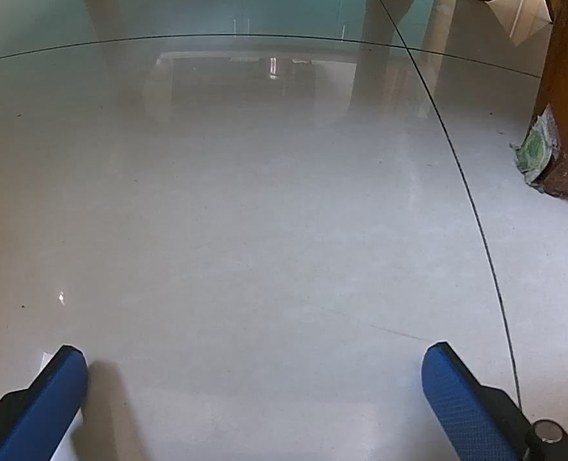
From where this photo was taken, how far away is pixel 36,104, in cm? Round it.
Its depth is about 19cm.
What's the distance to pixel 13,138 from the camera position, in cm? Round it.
Pixel 13,138 sits about 18cm away.
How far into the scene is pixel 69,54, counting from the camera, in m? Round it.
0.23m, roughly.
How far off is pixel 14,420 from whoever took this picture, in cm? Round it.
The camera is 6cm from pixel 14,420.
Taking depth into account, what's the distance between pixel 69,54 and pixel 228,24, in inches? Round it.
Close to 5in.
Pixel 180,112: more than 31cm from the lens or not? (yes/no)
No
